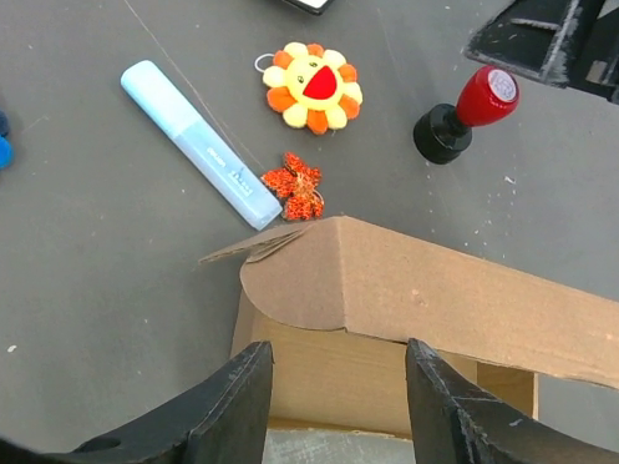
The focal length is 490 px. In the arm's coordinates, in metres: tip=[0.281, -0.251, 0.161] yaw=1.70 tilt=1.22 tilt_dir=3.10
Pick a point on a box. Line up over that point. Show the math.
Box: pixel (340, 290)
Going straight down, the gripper lands at: (231, 394)
Error right in the image ≈ -0.002 m
Error up in the image ≈ 0.018 m
Image right, in the arm's axes = (cos(yaw), sin(yaw)) = (cos(1.70), sin(1.70)) = (-0.129, 0.992)
Image up, in the arm's axes = (-sin(yaw), cos(yaw)) = (-0.992, -0.129)
Move = error right × image right + error up × image up = -0.002 × (-0.129, 0.992) + 0.018 × (-0.992, -0.129) = (-0.018, -0.004) m
New position = tip + move = (0.281, -0.251) + (-0.018, -0.004) = (0.263, -0.255) m
Distance to move = √((-0.018)² + (-0.004)²) = 0.018 m
Lined up to begin with (within 0.02 m)? 0.018 < 0.02, so yes
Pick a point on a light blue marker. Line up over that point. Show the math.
Light blue marker: pixel (143, 80)
Going straight down, the gripper lands at: (231, 394)
Error right in the image ≈ -0.070 m
Error up in the image ≈ 0.170 m
Image right, in the arm's axes = (cos(yaw), sin(yaw)) = (cos(1.70), sin(1.70)) = (-0.129, 0.992)
Image up, in the arm's axes = (-sin(yaw), cos(yaw)) = (-0.992, -0.129)
Move = error right × image right + error up × image up = -0.070 × (-0.129, 0.992) + 0.170 × (-0.992, -0.129) = (-0.160, -0.091) m
New position = tip + move = (0.281, -0.251) + (-0.160, -0.091) = (0.121, -0.342) m
Distance to move = √((-0.160)² + (-0.091)²) = 0.184 m
Lined up to begin with (within 0.02 m)? 0.184 ≥ 0.02, so no
